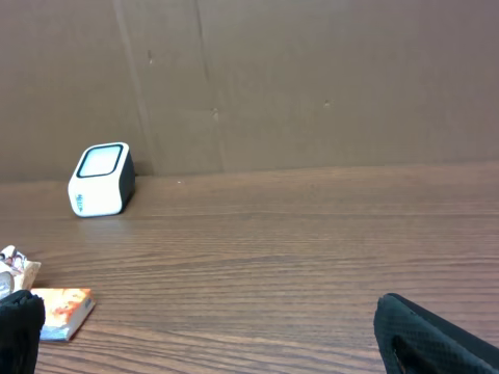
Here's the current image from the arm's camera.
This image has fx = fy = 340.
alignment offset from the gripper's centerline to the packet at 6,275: left by 23.5 cm, down by 17.6 cm
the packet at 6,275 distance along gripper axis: 22.5 cm
